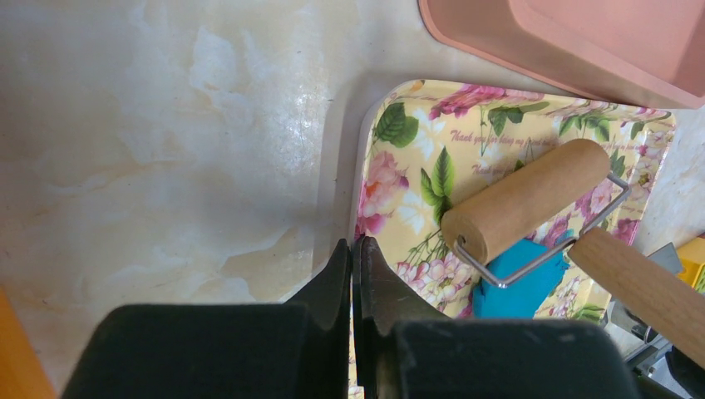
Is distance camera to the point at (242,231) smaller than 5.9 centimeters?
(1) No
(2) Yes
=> 1
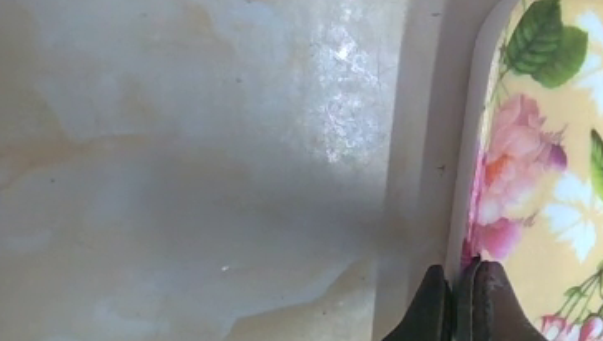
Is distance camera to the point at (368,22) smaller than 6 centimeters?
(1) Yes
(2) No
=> 2
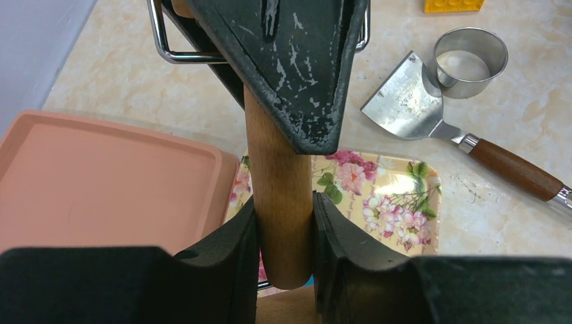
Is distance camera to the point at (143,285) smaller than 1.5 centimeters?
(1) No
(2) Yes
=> 1
